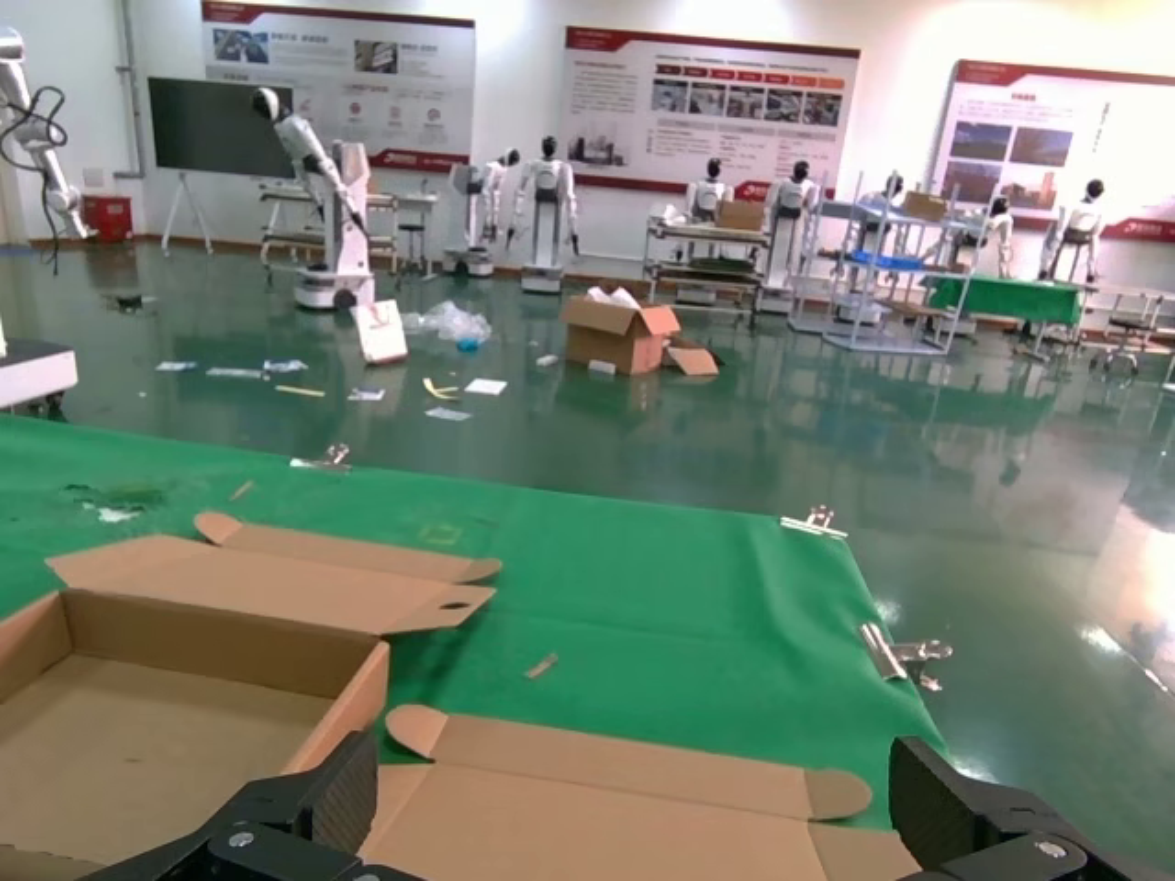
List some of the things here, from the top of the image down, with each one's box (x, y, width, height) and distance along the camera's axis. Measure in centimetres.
- white wall poster: [202, 2, 274, 171]; 609.0 cm
- white humanoid robot: [0, 28, 90, 381]; 275.0 cm
- black display board: [149, 77, 145, 101]; 619.6 cm
- white humanoid robot: [253, 88, 122, 220]; 506.8 cm
- white humanoid robot: [507, 136, 71, 158]; 613.6 cm
- white humanoid robot: [442, 149, 78, 128]; 625.5 cm
- white humanoid robot: [685, 158, 49, 64]; 610.2 cm
- white humanoid robot: [760, 160, 59, 152]; 590.9 cm
- white humanoid robot: [1039, 180, 66, 104]; 539.5 cm
- red box: [83, 195, 49, 47]; 640.3 cm
- green covered table: [929, 275, 152, 50]; 500.4 cm
- open cardboard box: [560, 297, 119, 77]; 445.0 cm
- clear plastic bag: [402, 301, 90, 44]; 518.6 cm
- green covered table: [0, 417, 942, 409]; 63.2 cm
- metal binder clip: [290, 444, 61, 28]; 92.8 cm
- open cardboard box: [0, 514, 499, 367]; 50.5 cm
- metal binder clip: [859, 622, 94, 70]; 63.9 cm
- open cardboard box: [360, 705, 560, 176]; 42.5 cm

